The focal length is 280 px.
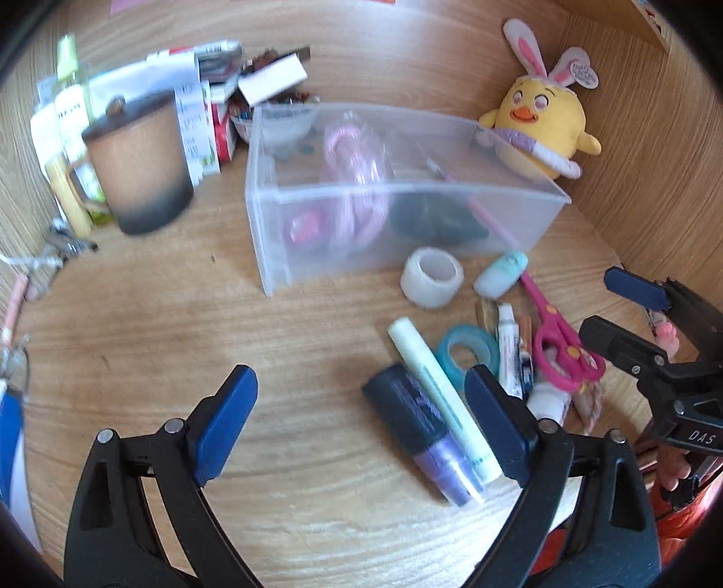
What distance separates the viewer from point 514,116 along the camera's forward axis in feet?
0.99

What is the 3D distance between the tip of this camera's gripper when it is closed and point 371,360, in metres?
0.03

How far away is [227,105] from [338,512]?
368 mm

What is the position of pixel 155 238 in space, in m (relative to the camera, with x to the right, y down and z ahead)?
(-0.182, -0.048, 0.194)

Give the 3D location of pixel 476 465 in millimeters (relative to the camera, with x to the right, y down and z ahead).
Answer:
(59, 89, 113)

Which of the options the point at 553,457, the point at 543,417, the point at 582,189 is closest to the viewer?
the point at 553,457

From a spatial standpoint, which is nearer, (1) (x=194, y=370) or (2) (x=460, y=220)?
(1) (x=194, y=370)

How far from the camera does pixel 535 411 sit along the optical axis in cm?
12.6

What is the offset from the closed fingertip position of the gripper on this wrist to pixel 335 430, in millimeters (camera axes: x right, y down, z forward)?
(-13, 37, 1)

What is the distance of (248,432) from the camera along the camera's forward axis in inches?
4.85

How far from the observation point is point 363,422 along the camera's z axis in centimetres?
13.6

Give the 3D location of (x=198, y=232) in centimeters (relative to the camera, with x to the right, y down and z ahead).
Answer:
(-13.9, -5.1, 20.4)

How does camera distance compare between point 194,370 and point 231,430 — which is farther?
point 194,370

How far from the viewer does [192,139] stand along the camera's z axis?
22.0cm

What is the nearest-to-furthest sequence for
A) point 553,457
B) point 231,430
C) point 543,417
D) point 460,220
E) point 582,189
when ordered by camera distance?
point 553,457
point 231,430
point 543,417
point 460,220
point 582,189

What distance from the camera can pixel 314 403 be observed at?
5.49 inches

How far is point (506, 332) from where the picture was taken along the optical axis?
15.2 cm

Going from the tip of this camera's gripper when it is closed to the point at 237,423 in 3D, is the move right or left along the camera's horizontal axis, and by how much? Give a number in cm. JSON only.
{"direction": "left", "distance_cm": 4.4}

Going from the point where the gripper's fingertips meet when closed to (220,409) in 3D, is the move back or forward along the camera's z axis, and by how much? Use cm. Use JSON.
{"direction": "back", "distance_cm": 5.5}

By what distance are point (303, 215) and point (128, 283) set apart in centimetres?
16.0

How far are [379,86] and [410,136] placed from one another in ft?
0.44

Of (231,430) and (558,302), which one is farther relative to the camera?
(558,302)

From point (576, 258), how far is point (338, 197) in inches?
11.84

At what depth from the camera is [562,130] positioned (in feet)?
0.85

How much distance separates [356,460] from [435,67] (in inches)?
18.64

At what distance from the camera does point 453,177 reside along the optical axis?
0.31 meters

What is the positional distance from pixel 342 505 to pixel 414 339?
9.9 centimetres
